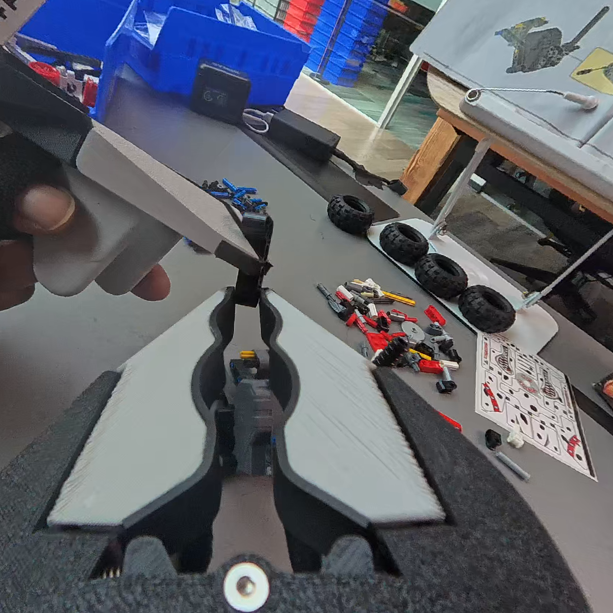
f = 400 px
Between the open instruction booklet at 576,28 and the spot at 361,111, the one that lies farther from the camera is the spot at 361,111.
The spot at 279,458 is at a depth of 72 mm.
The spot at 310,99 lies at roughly 3832 mm from the camera.
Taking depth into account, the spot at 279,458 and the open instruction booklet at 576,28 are 482 mm apart.
